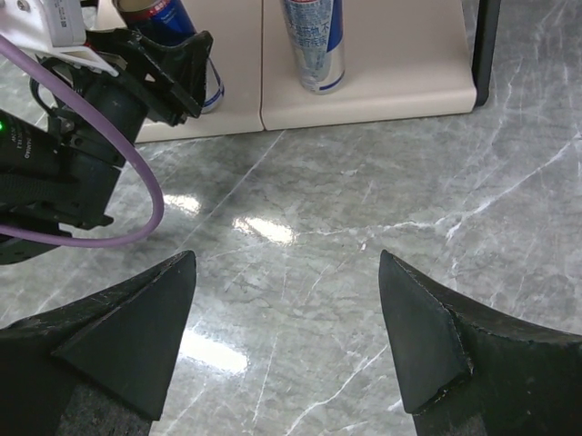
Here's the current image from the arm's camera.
1. What's the fingertip-to-target distance if the target is the silver-and-blue can at pixel (314, 20), in inches? No need to be exact.
9 inches
